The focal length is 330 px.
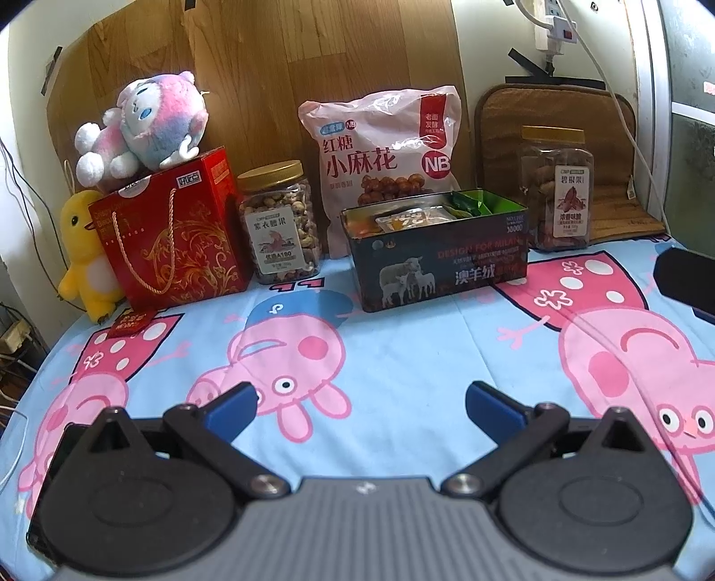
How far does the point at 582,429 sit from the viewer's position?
7.8cm

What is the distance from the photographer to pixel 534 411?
0.300 feet

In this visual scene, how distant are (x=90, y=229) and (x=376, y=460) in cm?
50.0

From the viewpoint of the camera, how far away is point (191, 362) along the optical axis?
0.325m

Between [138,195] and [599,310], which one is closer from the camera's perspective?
[599,310]

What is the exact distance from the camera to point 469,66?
409mm

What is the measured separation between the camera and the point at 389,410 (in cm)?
24.5

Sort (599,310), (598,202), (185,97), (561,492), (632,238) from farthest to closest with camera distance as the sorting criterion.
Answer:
(598,202) > (632,238) > (185,97) > (599,310) > (561,492)

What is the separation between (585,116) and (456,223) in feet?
1.336

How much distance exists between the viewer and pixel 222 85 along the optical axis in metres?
0.396

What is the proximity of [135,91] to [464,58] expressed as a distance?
500mm

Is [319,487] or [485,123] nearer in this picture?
[319,487]

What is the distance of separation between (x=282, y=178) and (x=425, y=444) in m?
0.344

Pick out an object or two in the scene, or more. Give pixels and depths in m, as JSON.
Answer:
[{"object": "small red packet", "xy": [130, 322], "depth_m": 0.410}, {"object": "gold-lidded nut jar", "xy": [281, 223], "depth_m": 0.405}, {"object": "dark open tin box", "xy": [442, 263], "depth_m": 0.340}, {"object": "red gift box", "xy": [174, 237], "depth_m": 0.389}, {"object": "brown mat", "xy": [615, 160], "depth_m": 0.471}, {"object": "pink snack bag", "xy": [384, 152], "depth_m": 0.417}]

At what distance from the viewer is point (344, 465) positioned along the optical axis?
211 mm

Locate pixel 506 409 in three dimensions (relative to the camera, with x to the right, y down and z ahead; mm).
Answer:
(48, 35, 102)

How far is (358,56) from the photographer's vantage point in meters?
0.390

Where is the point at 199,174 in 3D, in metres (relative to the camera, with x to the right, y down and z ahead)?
(-0.204, -0.164, 0.350)
